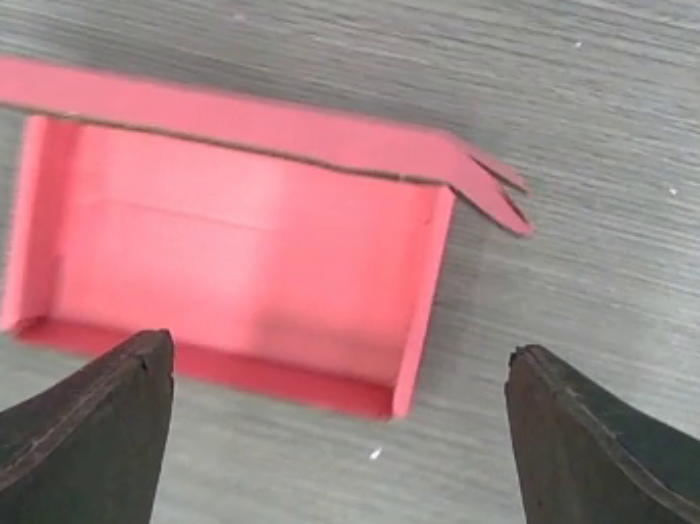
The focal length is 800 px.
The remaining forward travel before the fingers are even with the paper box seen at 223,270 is 8 centimetres.
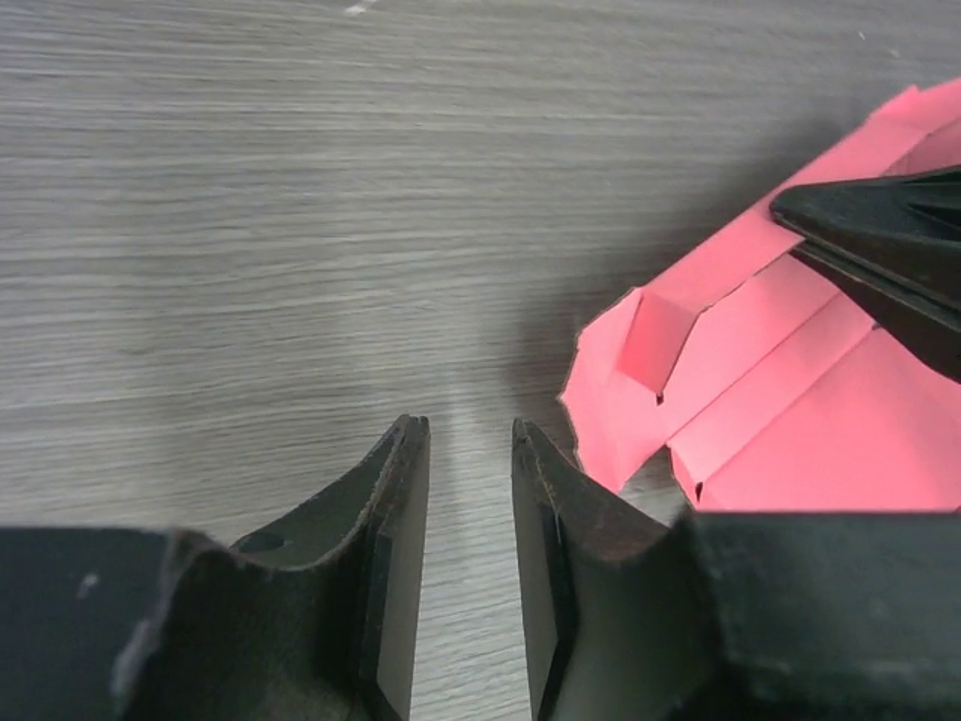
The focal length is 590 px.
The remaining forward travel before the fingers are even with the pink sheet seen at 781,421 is 6 centimetres.
